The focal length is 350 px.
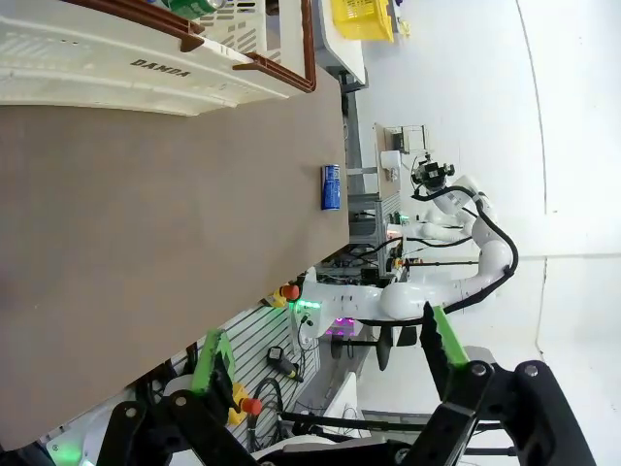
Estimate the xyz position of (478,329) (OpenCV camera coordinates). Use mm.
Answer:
(2286, 1245, 4333)

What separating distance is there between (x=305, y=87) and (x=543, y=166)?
437.0 cm

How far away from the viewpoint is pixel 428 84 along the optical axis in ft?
13.19

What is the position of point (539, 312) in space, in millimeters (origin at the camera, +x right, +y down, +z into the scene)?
(3046, 982, 3935)

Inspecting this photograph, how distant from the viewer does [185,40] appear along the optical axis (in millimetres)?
213

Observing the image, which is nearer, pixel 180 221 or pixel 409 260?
pixel 180 221

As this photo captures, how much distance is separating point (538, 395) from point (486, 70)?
4.67m

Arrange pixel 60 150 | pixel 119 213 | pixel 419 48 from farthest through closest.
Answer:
pixel 419 48
pixel 119 213
pixel 60 150

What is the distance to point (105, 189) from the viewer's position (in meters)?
0.36

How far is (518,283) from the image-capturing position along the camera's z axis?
4.01 meters

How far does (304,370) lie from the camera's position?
1.21 metres

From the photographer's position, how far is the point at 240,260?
63.5 cm

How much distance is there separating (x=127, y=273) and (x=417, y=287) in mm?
827

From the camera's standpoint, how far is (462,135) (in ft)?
13.11

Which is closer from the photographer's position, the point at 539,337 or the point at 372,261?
the point at 372,261

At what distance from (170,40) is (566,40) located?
196.98 inches

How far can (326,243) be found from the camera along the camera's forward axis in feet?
3.45

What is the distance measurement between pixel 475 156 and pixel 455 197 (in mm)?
3280

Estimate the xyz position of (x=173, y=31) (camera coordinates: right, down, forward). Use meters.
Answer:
(-0.092, -0.138, 0.193)

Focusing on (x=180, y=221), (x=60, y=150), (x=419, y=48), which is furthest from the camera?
(x=419, y=48)

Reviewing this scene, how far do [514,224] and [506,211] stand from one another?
209 millimetres

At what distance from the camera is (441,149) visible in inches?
163.23

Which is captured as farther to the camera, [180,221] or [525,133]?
[525,133]
